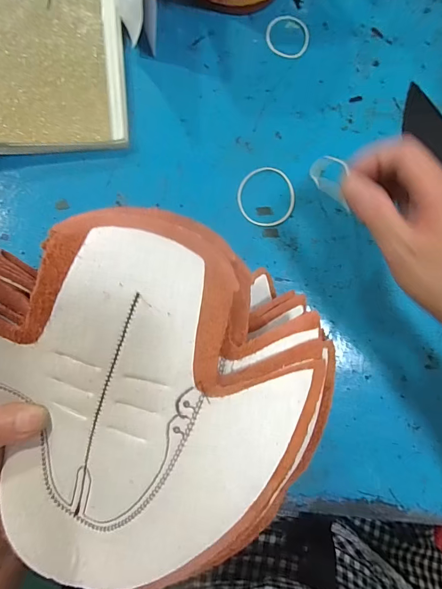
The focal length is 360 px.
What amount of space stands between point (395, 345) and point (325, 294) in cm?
7.6

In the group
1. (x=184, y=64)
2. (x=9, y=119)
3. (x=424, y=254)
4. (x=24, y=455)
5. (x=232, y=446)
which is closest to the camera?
(x=232, y=446)

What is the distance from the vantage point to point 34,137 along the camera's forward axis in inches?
11.73

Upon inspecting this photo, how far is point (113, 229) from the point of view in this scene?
0.568 ft

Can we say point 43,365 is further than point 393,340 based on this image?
No

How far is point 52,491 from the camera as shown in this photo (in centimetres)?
19.2

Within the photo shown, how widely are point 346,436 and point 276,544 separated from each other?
115mm

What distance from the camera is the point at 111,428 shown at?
16.7 cm

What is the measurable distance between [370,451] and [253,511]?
179 millimetres

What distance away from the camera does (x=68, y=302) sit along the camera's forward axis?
16.1 cm

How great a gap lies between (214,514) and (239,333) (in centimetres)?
8.4

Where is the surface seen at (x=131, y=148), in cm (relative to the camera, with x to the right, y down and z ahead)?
(-7.8, -12.7, 31.6)

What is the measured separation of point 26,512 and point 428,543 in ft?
1.286

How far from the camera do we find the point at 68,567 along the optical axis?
0.192 meters

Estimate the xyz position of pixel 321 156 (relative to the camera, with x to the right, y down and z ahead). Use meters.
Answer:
(0.090, -0.125, 0.326)

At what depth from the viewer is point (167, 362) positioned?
165mm

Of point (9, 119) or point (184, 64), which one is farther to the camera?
point (184, 64)

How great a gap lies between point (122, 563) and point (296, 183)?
29.8 centimetres

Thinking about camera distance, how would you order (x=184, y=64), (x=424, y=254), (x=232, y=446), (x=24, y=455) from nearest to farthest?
(x=232, y=446), (x=24, y=455), (x=424, y=254), (x=184, y=64)

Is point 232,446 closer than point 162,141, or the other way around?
point 232,446

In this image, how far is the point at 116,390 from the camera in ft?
0.539

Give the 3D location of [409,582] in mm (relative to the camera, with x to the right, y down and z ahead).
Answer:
(183, 280, 351)

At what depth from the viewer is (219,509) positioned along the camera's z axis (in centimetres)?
16.6
